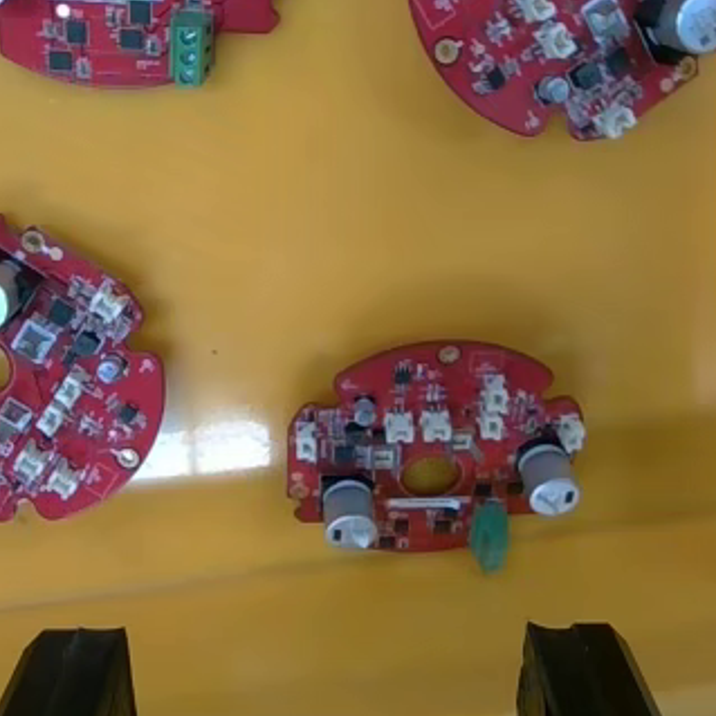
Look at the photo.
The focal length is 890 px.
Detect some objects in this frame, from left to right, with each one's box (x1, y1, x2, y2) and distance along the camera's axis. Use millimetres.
silver cylindrical object: [97, 357, 128, 384]; 243 mm
red circuit board: [287, 341, 586, 552]; 265 mm
silver cylindrical object: [323, 478, 377, 550]; 264 mm
silver cylindrical object: [352, 397, 377, 429]; 256 mm
silver cylindrical object: [518, 444, 579, 516]; 264 mm
silver cylindrical object: [536, 74, 570, 105]; 226 mm

